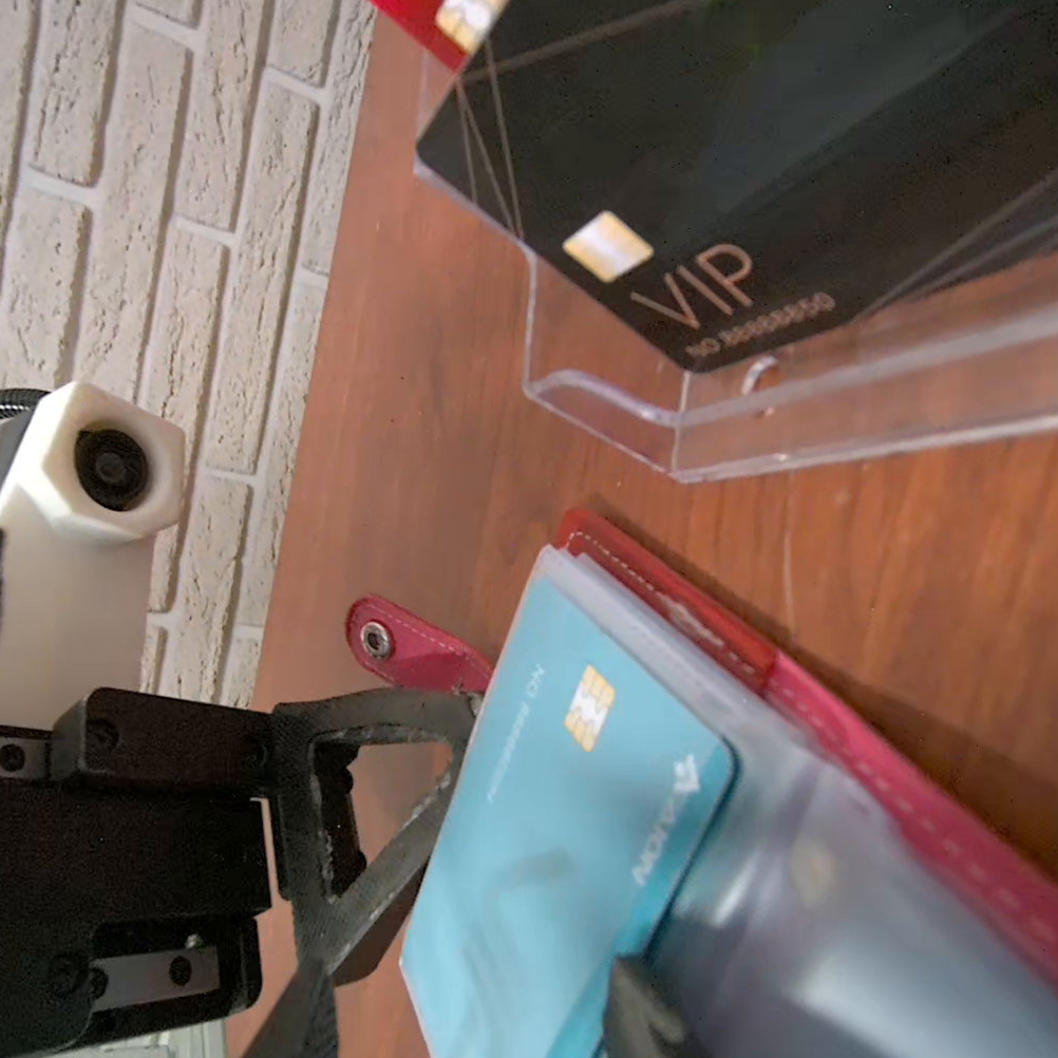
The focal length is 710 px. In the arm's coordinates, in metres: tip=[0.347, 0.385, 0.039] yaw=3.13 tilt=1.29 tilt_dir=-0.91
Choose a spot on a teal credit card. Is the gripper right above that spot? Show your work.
Teal credit card: at (551, 853)
Spot straight below the gripper: (572, 992)
Gap right in the picture ~ -0.003 m
Gap up in the picture ~ 0.018 m
Picture right, in the arm's axes = (cos(yaw), sin(yaw)) = (cos(3.13), sin(3.13)) = (-1.000, 0.012)
Picture up, in the arm's axes = (-sin(yaw), cos(yaw)) = (-0.012, -1.000)
Move = gap right * picture right + gap up * picture up = -0.003 * (-1.000, 0.012) + 0.018 * (-0.012, -1.000) = (0.003, -0.018) m
Goal = tip + move = (0.347, 0.385) + (0.003, -0.018) = (0.350, 0.367) m
Length of the move = sqrt(0.003**2 + (-0.018)**2) = 0.018 m
Lined up (within 0.02 m)? 0.018 < 0.02, so yes
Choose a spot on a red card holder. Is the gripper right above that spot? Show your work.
Red card holder: at (980, 853)
Spot straight below the gripper: (572, 992)
Gap right in the picture ~ 0.053 m
Gap up in the picture ~ 0.016 m
Picture right, in the arm's axes = (cos(yaw), sin(yaw)) = (cos(3.13), sin(3.13)) = (-1.000, 0.012)
Picture up, in the arm's axes = (-sin(yaw), cos(yaw)) = (-0.012, -1.000)
Move = gap right * picture right + gap up * picture up = 0.053 * (-1.000, 0.012) + 0.016 * (-0.012, -1.000) = (-0.053, -0.015) m
Goal = tip + move = (0.347, 0.385) + (-0.053, -0.015) = (0.294, 0.370) m
Length of the move = sqrt((-0.053)**2 + (-0.015)**2) = 0.055 m
Lined up (within 0.02 m)? 0.055 >= 0.02, so no
